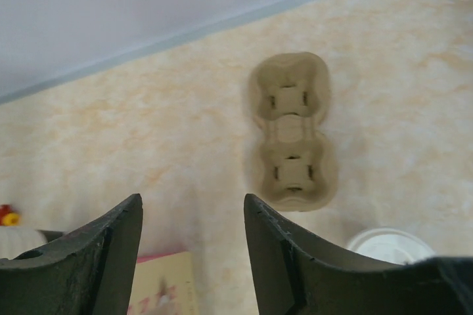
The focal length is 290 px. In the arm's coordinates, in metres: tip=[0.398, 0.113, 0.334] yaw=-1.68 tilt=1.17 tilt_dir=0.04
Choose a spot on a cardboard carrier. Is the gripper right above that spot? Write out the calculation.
Cardboard carrier: at (293, 130)
Where the gripper would land: (264, 226)
Offset right in the picture ≈ 0.054 m
Offset up in the picture ≈ 0.119 m
Picture right, in the arm's axes = (cos(yaw), sin(yaw)) = (cos(-1.68), sin(-1.68)) = (-0.109, -0.994)
Picture up, in the arm's axes = (-sin(yaw), cos(yaw)) = (0.994, -0.109)
Move = offset right · picture right + offset up · picture up = 0.054 · (-0.109, -0.994) + 0.119 · (0.994, -0.109) = (0.112, -0.067) m
Goal = tip + move = (0.398, 0.113) + (0.112, -0.067) = (0.510, 0.046) m
Distance to move = √(0.112² + (-0.067)²) = 0.131 m
Lined up (within 0.02 m)? 0.131 ≥ 0.02, so no
